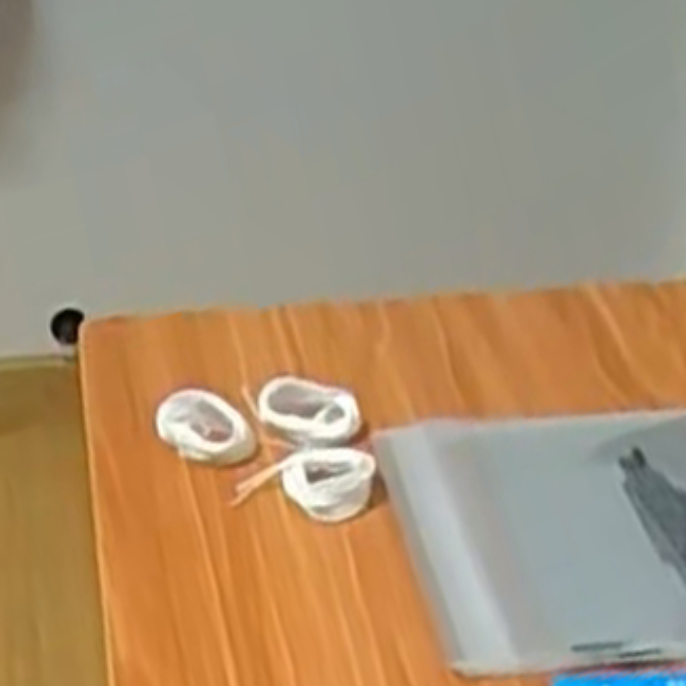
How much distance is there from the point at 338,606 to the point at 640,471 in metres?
0.126

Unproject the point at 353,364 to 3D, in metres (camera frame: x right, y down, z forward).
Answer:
(0.004, 0.008, 0.645)

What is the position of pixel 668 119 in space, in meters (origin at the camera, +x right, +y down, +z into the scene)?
(0.362, -0.248, 1.844)

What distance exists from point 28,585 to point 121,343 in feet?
3.624

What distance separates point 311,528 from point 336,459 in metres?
0.027

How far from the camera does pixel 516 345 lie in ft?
2.128

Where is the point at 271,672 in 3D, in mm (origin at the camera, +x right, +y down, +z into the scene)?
(-20, 90, 445)

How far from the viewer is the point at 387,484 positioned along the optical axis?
0.544 m

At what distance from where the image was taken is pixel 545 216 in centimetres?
198.4

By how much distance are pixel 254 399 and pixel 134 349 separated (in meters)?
0.058

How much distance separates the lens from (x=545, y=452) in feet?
1.850

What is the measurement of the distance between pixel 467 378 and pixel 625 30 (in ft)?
3.988

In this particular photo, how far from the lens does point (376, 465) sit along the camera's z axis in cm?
53.6

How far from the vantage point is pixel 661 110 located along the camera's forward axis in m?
1.840

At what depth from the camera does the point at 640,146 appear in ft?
6.172

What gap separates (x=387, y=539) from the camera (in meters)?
0.522

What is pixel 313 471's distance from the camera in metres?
0.533
